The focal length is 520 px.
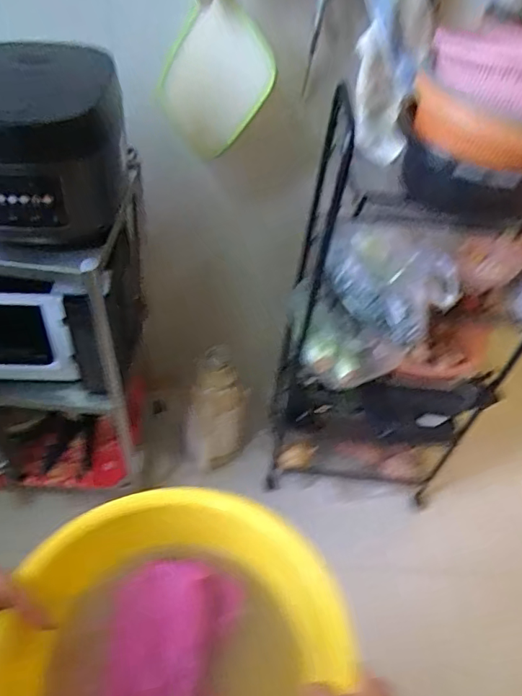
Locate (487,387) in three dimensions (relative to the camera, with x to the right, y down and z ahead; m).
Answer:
(0.480, 0.085, 1.144)

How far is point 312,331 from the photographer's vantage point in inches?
39.87

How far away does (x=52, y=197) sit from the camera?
27.54 inches

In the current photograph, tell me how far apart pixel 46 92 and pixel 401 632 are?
4.769 ft

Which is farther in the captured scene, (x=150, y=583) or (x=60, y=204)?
(x=60, y=204)

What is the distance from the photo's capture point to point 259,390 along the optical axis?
1.423 metres

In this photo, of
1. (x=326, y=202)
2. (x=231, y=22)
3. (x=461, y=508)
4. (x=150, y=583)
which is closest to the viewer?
(x=150, y=583)

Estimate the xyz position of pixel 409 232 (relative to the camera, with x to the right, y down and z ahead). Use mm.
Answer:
(299, -234, 1083)

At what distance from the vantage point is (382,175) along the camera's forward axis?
988mm

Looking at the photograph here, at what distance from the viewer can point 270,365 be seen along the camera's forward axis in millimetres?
1383

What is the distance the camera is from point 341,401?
4.241ft

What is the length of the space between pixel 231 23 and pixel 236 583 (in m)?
0.864

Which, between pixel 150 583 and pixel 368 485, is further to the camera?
pixel 368 485

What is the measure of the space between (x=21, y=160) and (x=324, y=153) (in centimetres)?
58.6

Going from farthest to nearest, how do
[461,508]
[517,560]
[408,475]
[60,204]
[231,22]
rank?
[461,508] → [517,560] → [408,475] → [231,22] → [60,204]

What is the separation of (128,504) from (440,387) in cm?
82.5

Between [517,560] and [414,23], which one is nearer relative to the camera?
[414,23]

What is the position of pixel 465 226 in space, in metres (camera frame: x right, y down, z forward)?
(0.415, -0.247, 1.098)

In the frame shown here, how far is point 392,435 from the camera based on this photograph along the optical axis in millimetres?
1294

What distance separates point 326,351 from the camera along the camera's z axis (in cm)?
100.7

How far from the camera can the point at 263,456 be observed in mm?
1445

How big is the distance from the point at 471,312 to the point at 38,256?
0.838 m

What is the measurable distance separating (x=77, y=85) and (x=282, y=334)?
811 mm
